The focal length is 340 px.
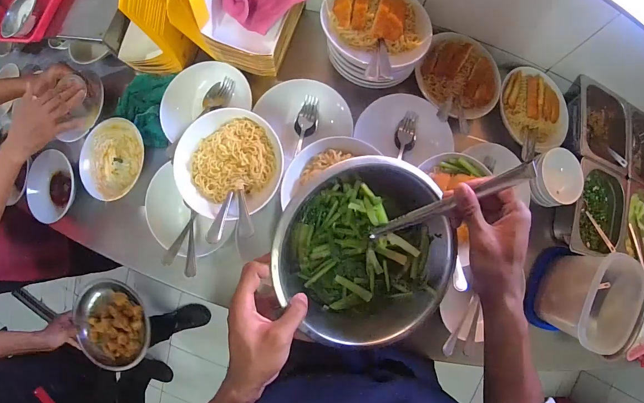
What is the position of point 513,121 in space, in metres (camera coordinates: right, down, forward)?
(0.372, -0.145, 0.572)

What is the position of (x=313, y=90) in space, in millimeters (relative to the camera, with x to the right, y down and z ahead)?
(-13, -199, 593)

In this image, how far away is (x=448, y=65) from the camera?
56.1 cm

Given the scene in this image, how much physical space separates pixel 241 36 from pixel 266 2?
0.228 feet

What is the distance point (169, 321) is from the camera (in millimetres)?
1352

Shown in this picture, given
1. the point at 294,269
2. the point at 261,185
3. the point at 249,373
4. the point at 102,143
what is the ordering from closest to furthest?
the point at 249,373
the point at 294,269
the point at 261,185
the point at 102,143

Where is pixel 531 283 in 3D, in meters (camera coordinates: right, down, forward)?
(0.422, 0.172, 0.580)

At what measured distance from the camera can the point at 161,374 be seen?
52.94 inches

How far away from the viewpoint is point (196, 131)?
50.9 cm

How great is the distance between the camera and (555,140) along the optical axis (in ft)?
1.80

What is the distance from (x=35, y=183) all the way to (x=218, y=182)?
471mm

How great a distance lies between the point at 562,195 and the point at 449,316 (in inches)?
11.64

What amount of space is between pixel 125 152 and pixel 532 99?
2.627ft

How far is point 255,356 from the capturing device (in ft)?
1.01

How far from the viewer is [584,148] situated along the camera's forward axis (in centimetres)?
49.5

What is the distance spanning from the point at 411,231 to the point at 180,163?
361 millimetres

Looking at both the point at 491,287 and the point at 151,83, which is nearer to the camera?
the point at 491,287

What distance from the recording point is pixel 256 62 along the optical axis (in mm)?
521

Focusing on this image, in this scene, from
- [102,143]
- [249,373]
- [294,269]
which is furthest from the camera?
[102,143]

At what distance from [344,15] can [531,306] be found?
0.63m

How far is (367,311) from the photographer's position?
0.42 meters
